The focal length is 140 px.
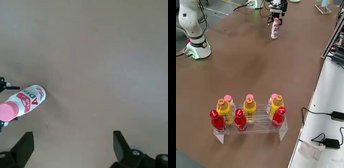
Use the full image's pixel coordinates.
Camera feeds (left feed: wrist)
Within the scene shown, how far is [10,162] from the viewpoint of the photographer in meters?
0.086

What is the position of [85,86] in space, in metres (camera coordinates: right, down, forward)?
(0.004, 0.008, 0.466)

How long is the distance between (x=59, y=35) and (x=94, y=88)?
211mm

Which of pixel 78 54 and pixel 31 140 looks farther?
pixel 78 54

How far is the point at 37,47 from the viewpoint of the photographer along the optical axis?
0.448m

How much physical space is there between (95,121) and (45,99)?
193 millimetres

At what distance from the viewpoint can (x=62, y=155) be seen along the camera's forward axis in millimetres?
498

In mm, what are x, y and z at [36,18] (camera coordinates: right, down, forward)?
(-154, -214, 437)

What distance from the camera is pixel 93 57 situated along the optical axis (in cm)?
45.4

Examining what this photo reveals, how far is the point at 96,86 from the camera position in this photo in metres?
0.466

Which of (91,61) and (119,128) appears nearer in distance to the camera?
(91,61)

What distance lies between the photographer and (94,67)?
45.8 centimetres

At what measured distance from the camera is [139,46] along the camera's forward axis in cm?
45.1

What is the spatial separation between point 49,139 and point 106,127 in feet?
0.700

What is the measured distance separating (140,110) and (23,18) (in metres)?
0.503

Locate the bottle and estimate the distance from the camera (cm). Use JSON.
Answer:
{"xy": [27, 99], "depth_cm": 32.6}

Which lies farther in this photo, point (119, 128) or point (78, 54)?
point (119, 128)

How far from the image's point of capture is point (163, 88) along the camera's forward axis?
46.9 cm
